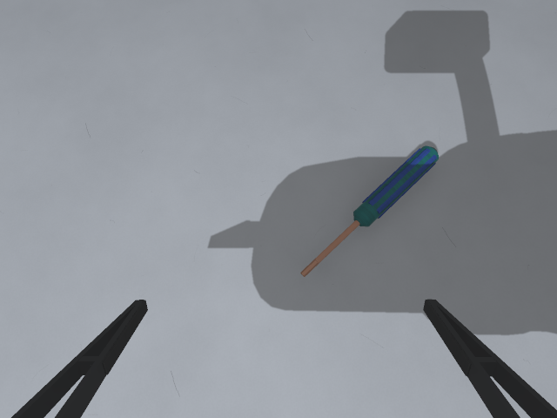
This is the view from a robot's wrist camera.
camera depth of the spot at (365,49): 0.198 m.
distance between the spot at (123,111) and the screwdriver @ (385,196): 0.169 m.
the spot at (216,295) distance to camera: 0.155 m.
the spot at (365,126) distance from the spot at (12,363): 0.228 m.
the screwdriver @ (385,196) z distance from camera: 0.155 m.
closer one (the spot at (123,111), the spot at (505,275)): The spot at (505,275).
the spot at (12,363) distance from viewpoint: 0.149 m.
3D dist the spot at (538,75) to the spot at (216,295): 0.236 m.
